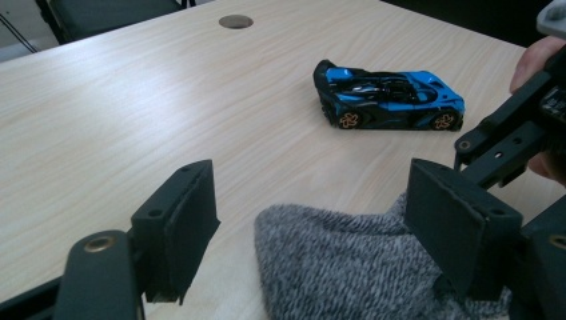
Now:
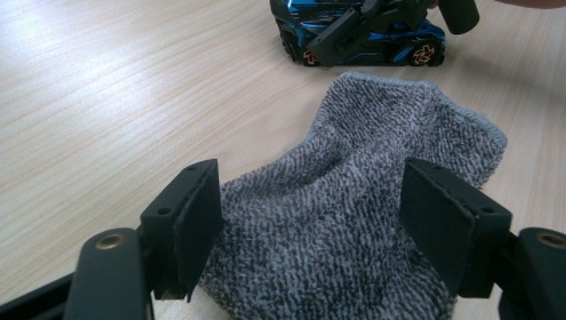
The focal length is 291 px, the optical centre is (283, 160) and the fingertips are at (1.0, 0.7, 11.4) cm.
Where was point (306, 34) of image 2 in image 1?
[343, 106]
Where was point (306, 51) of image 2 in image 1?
[342, 117]
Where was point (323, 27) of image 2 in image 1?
[357, 99]
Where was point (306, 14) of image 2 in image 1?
[343, 85]
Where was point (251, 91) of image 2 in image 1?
[296, 151]
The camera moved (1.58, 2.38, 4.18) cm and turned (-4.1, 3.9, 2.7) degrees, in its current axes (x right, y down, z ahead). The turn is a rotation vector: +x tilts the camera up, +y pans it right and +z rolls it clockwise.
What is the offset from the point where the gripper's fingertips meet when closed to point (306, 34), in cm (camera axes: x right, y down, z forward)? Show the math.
Same point in image 1: (343, 106)
Lens distortion: small
Without the rotation = (343, 106) rotated by (4.1, -3.9, -2.7) degrees = (320, 83)
Disparity in y = 83 − 34 = 49 px
Pixels from centre = 83 − 160 = -77 px
Depth = (focal length × move down − pixels from centre × move ahead) ÷ disparity = (291 × 2.38 − (-77) × 4.18) ÷ 49 = (692.58 − (-321.86)) ÷ 49 = 1014.44 ÷ 49 = 20.7 cm
Right of the camera = (x − centre x) × depth ÷ focal length = (306 − 283) × 20.7 ÷ 291 = 1.6 cm
Down from the camera = (y − centre y) × depth ÷ focal length = (34 − 160) × 20.7 ÷ 291 = -9.0 cm
Offset = (right, down, depth) − fingertips = (1.6, -9.0, 20.7) − (1.0, 0.7, 11.4) = (0.6, -9.7, 9.3) cm
Between the fingers? no
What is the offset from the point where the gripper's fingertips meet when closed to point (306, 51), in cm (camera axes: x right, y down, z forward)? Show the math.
Same point in image 1: (342, 117)
Lens distortion: small
Without the rotation = (342, 117) rotated by (4.1, -3.9, -2.7) degrees = (320, 94)
Disparity in y = 94 − 51 = 43 px
Pixels from centre = 94 − 160 = -66 px
Depth = (focal length × move down − pixels from centre × move ahead) ÷ disparity = (291 × 2.38 − (-66) × 4.18) ÷ 43 = (692.58 − (-275.88)) ÷ 43 = 968.46 ÷ 43 = 22.5 cm
Right of the camera = (x − centre x) × depth ÷ focal length = (306 − 283) × 22.5 ÷ 291 = 1.8 cm
Down from the camera = (y − centre y) × depth ÷ focal length = (51 − 160) × 22.5 ÷ 291 = -8.4 cm
Offset = (right, down, depth) − fingertips = (1.8, -8.4, 22.5) − (1.0, 0.7, 11.4) = (0.8, -9.1, 11.1) cm
Between the fingers? no
